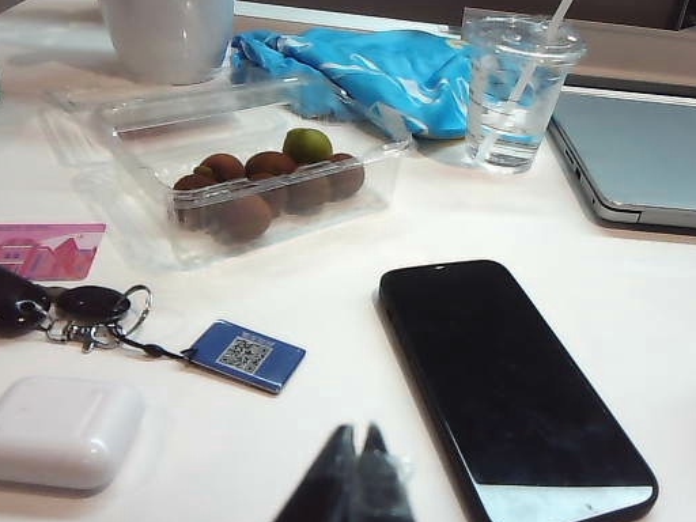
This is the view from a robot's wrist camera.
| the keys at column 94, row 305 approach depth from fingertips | 6.8 inches |
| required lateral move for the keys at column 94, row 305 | Left |
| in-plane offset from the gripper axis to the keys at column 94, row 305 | Left by 5.9 inches, down by 4.3 inches |
